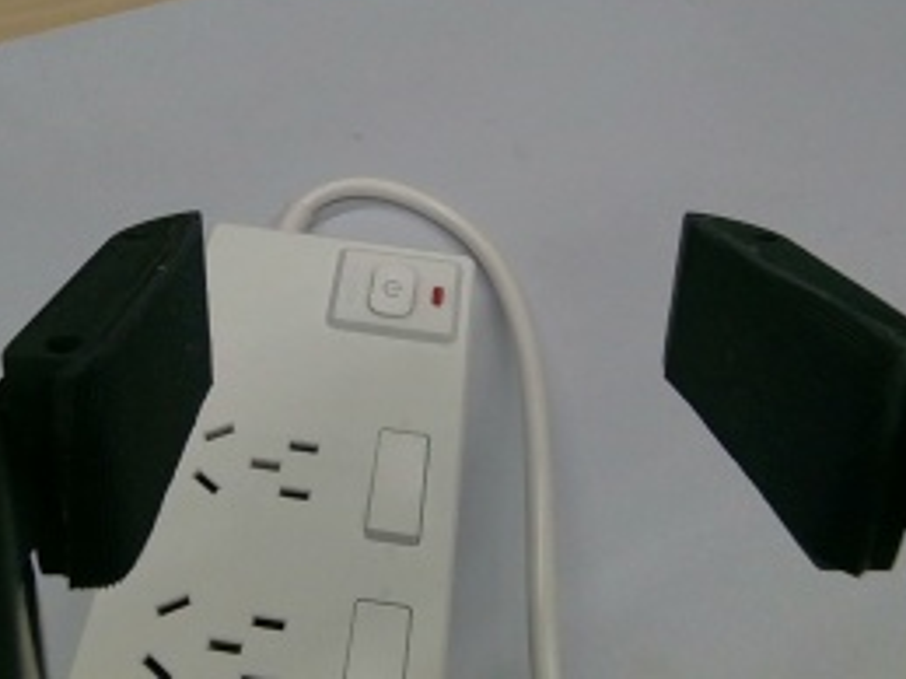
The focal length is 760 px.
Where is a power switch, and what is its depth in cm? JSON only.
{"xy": [400, 477], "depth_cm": 20.1}
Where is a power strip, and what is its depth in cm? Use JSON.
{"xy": [292, 582], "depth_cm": 18.6}
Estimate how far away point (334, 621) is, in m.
0.182
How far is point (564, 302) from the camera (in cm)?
26.1
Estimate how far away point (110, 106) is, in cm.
30.5
